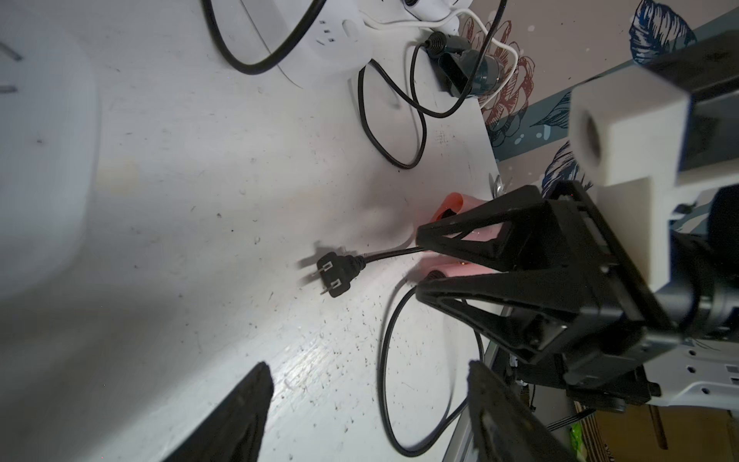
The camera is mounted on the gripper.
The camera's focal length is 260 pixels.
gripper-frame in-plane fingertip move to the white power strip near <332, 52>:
2.7cm left / 10.9cm up
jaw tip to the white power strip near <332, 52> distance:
20.2cm
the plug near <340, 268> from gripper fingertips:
8.9cm
